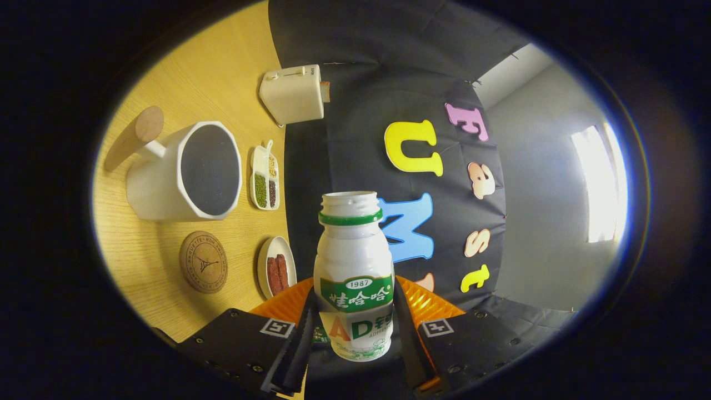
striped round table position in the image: Not in frame.
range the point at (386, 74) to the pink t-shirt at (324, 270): Not in this picture.
